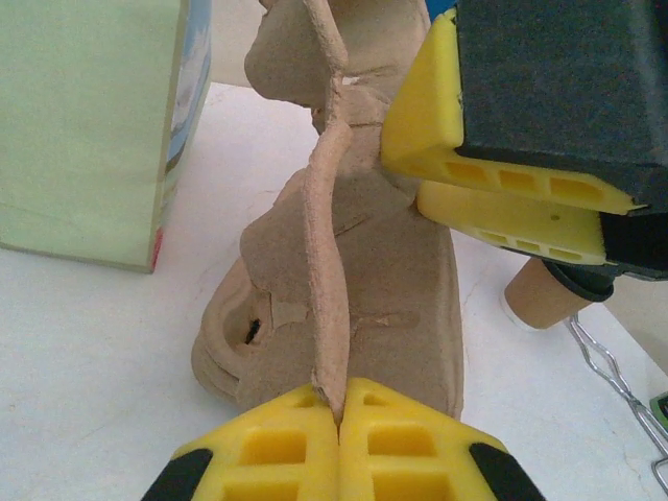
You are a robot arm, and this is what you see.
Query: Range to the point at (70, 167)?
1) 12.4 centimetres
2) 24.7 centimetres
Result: 2)
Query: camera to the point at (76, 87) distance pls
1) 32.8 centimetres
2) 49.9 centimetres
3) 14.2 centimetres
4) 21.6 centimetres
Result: 4)
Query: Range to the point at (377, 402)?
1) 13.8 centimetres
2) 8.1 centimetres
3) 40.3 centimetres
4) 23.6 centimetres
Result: 2)
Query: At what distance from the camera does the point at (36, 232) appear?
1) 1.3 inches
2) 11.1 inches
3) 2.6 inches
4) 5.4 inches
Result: 2)
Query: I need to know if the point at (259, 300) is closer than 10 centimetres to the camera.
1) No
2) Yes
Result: 1)
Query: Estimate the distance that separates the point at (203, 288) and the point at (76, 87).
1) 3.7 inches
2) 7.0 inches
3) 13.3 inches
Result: 2)
